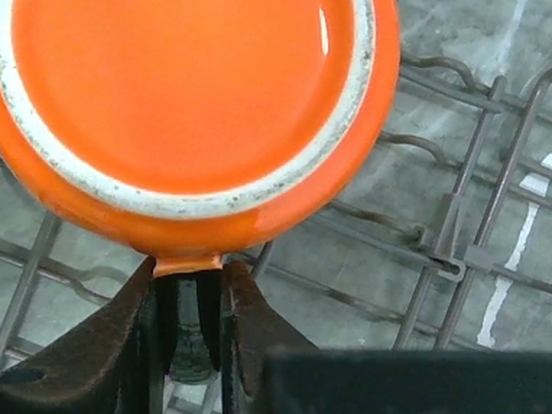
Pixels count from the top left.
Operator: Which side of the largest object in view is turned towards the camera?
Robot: Its underside is turned towards the camera.
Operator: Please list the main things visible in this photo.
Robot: Orange ceramic item, wire rack, dark gripper, grey surface
Operator: Tell me the distance from the camera to the orange mug @ (181,33). Answer in inches.
Robot: 4.2in.
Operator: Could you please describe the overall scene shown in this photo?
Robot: A dark gripper is positioned at a small protruding part of a glossy orange ceramic item, whose round base has a pale, speckled ring. Behind it is a metal wire rack above a grey surface with white streaks.
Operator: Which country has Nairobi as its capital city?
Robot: Nairobi is the capital city of Kenya.
Operator: How much distance lies between the spot at pixel (314,208) and the orange mug @ (181,33), point to point? Answer in inches.
Robot: 1.7in.
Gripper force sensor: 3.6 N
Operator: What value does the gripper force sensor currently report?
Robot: 3.6 N
